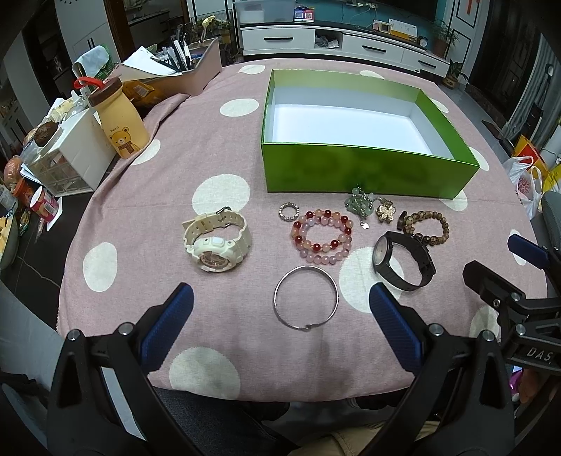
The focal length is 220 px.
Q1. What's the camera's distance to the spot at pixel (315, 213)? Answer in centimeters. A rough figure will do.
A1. 23 cm

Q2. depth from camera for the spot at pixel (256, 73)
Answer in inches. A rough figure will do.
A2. 17 in

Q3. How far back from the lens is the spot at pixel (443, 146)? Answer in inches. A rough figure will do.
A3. 10 in

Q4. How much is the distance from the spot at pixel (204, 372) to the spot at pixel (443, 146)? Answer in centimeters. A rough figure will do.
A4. 43 cm

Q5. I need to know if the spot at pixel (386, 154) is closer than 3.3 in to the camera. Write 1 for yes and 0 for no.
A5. 0

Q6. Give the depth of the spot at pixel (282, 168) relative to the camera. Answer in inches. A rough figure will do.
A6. 8 in

